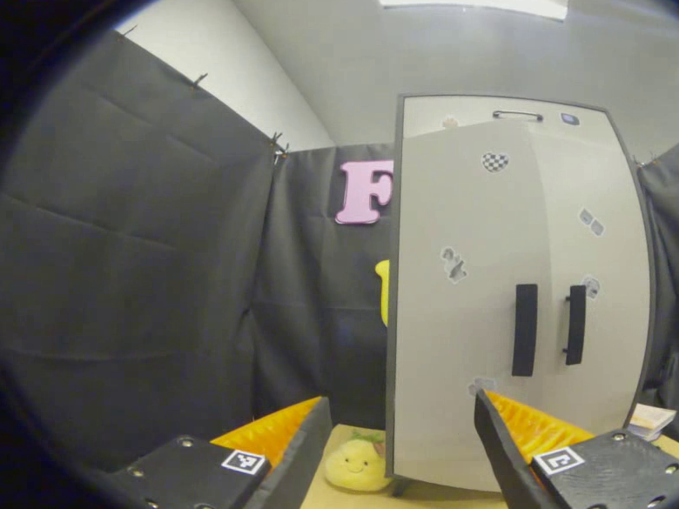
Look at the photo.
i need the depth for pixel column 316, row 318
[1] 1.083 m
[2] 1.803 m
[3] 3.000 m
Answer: 1
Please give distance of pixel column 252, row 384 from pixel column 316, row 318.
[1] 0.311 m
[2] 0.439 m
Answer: 2
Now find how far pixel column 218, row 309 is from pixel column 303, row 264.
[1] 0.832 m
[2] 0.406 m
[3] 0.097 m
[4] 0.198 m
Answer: 2
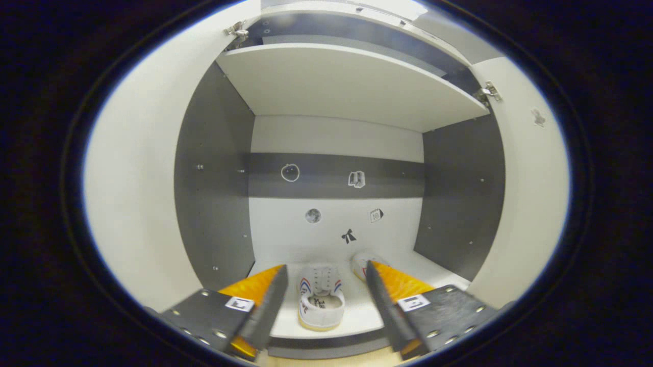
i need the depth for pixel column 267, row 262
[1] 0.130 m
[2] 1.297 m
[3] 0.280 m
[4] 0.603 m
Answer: 4
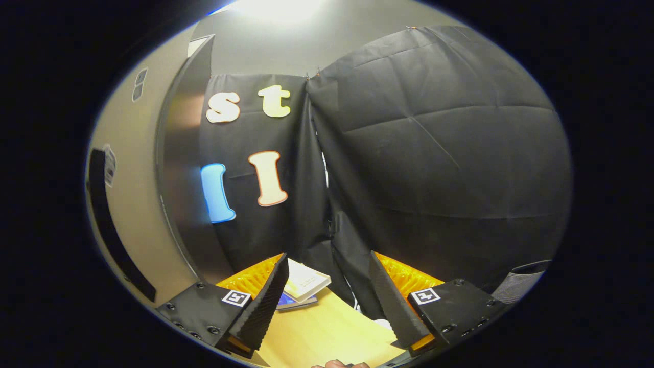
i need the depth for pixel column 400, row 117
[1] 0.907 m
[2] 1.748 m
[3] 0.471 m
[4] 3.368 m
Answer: 3
